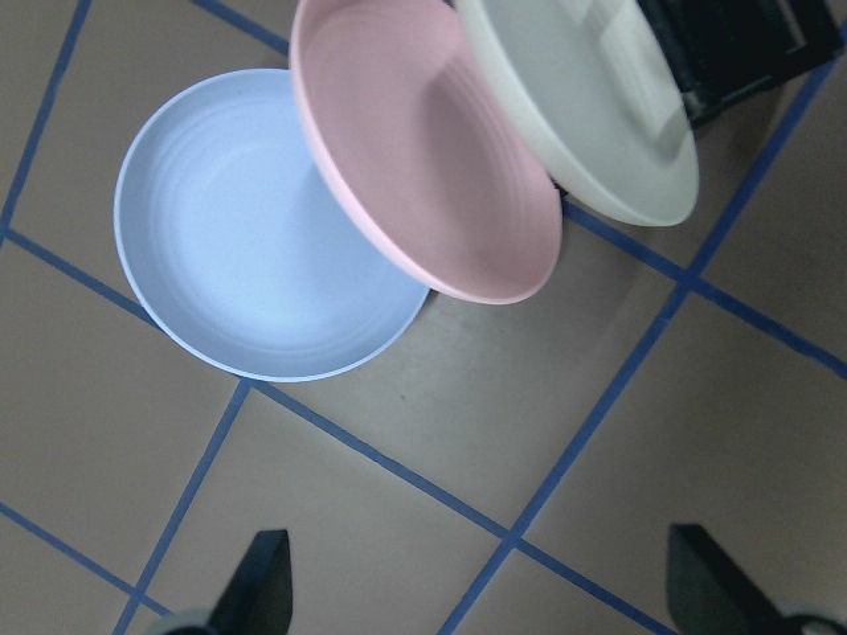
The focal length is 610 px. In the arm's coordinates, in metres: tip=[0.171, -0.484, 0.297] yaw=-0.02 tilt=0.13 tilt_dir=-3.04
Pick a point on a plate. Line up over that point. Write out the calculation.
Plate: at (245, 261)
Going straight down, the gripper lands at: (501, 344)
Error right in the image ≈ -0.177 m
Error up in the image ≈ 0.065 m
Image right, in the arm's axes = (cos(yaw), sin(yaw)) = (cos(-0.02), sin(-0.02)) = (1.000, -0.020)
Image up, in the arm's axes = (-sin(yaw), cos(yaw)) = (0.020, 1.000)
Move = error right × image right + error up × image up = -0.177 × (1.000, -0.020) + 0.065 × (0.020, 1.000) = (-0.176, 0.069) m
Target = tip + move = (0.171, -0.484) + (-0.176, 0.069) = (-0.005, -0.415) m
Distance to move = √((-0.176)² + 0.069²) = 0.189 m
Lined up before moving (within 0.02 m)? 0.189 ≥ 0.02, so no
